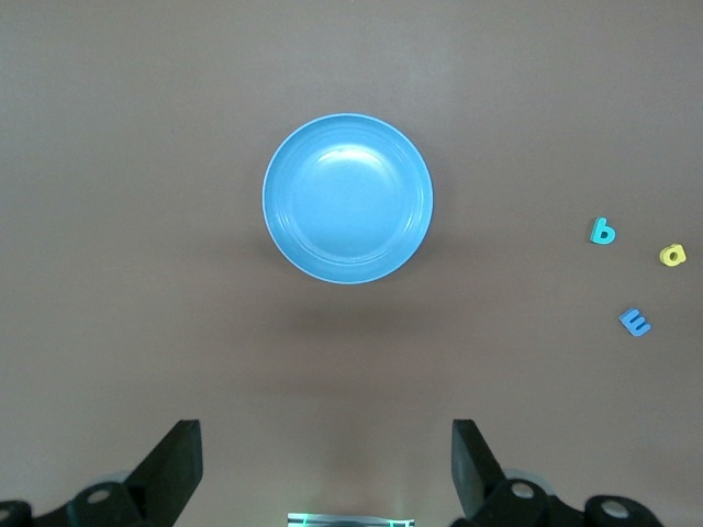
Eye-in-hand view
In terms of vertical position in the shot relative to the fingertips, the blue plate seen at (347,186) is further up.
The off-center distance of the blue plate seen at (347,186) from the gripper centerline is 0.1 cm to the right.
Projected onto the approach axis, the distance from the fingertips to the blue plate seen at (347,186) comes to 35.5 cm.
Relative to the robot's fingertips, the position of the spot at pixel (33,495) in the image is lower.
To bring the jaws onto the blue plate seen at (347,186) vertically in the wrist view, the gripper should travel 12.9 cm up.
